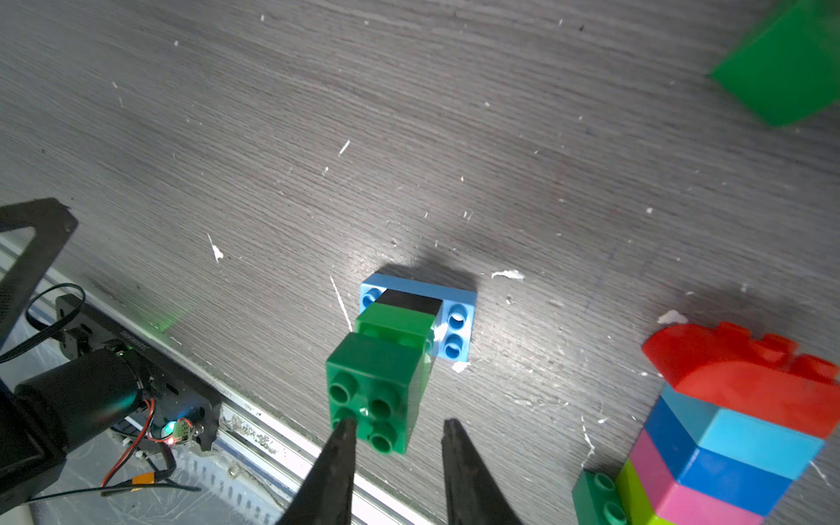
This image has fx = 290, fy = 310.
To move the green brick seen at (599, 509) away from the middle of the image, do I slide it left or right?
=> right
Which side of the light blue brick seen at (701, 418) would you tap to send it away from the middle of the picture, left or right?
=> left
